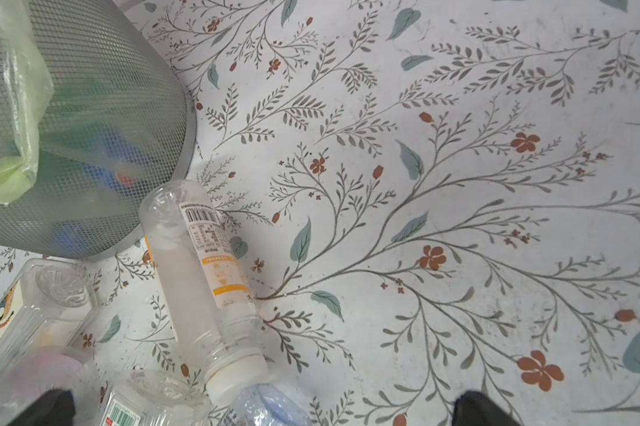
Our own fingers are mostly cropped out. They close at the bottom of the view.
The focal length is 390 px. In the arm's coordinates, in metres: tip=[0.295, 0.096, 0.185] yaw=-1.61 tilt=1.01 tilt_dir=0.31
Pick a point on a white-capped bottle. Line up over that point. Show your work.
White-capped bottle: pixel (209, 297)
Where the gripper would land: (400, 402)
Error right in the image ~ -0.100 m
Error up in the image ~ 0.057 m
Image right, in the arm's axes = (cos(yaw), sin(yaw)) = (cos(-1.61), sin(-1.61)) = (-0.039, -0.999)
Image up, in the arm's axes = (-sin(yaw), cos(yaw)) = (0.999, -0.039)
Move = error right * image right + error up * image up = -0.100 * (-0.039, -0.999) + 0.057 * (0.999, -0.039) = (0.061, 0.098) m
Goal = tip + move = (0.295, 0.096) + (0.061, 0.098) = (0.356, 0.194) m
Length of the move = sqrt(0.061**2 + 0.098**2) = 0.115 m
Lined up before the move (within 0.02 m)? 0.115 >= 0.02, so no
